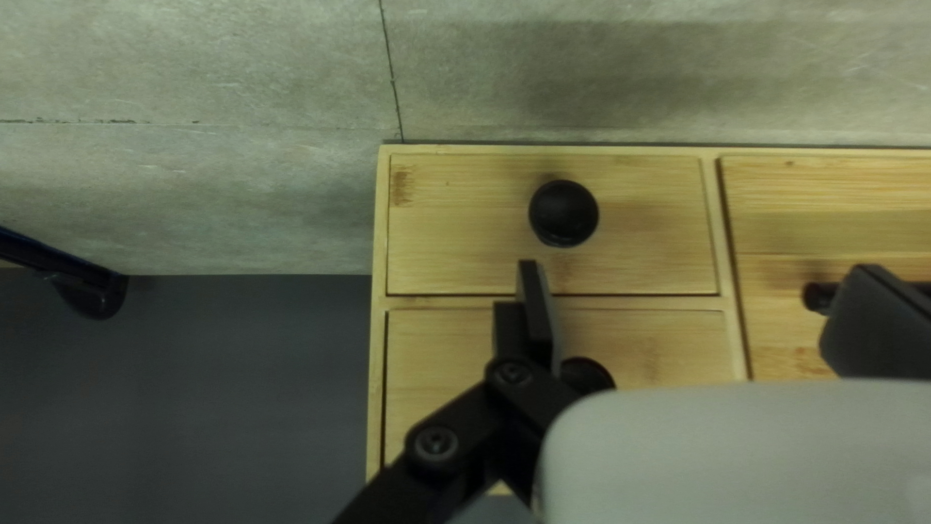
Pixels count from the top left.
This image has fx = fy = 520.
Q: Is it false that the round black knob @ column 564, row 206 is bigger than the small drawer @ column 460, row 233 in real life?
A: Yes
Q: With a single light equally far from each, which of the small drawer @ column 460, row 233 or the round black knob would shade a tinier patch of the surface behind it?
A: The round black knob
